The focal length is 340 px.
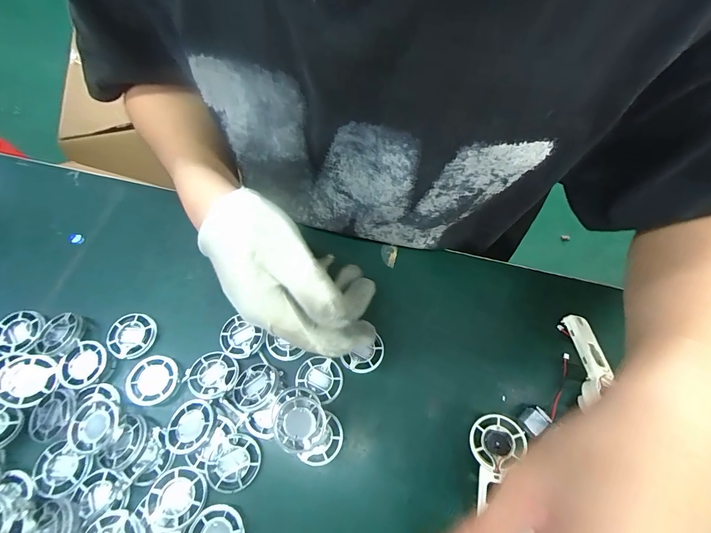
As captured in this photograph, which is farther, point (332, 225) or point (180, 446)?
point (332, 225)

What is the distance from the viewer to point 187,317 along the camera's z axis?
0.318 metres

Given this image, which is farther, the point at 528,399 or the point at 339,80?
the point at 528,399

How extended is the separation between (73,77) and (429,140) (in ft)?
3.911

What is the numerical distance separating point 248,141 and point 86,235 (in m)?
0.224

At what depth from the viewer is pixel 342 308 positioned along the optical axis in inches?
7.80

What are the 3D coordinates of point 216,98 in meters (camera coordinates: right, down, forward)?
(-0.093, -0.113, 0.230)

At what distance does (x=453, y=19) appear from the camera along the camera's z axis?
0.158 m

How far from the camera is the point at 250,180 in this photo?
28.8cm

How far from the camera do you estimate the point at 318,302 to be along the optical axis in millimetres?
200

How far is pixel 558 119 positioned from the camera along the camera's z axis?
204 millimetres

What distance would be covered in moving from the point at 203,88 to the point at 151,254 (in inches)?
7.64

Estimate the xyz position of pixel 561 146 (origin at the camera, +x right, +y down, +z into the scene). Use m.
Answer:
(0.133, -0.077, 0.221)

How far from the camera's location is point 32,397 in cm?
27.8

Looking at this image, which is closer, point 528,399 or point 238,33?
point 238,33

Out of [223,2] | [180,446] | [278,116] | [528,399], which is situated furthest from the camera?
[528,399]

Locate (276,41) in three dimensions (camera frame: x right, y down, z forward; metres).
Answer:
(-0.044, -0.124, 0.190)

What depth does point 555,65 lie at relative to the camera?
0.176 m

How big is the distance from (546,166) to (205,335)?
1.000ft

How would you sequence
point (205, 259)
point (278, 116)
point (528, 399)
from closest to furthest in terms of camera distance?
point (278, 116) < point (528, 399) < point (205, 259)

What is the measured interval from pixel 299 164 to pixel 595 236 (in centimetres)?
124.6

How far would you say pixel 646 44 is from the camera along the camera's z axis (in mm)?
167

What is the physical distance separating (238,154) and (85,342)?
21.2cm
